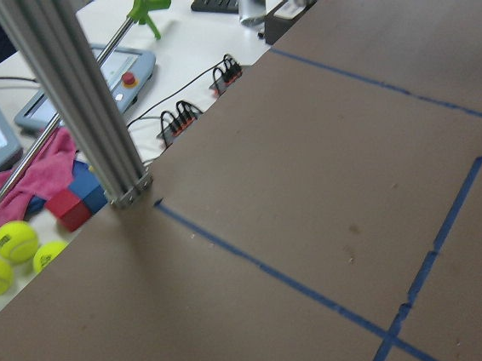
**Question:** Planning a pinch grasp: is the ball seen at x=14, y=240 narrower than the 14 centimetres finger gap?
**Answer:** yes

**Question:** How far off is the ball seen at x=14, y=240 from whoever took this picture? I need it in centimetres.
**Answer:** 63.1 centimetres

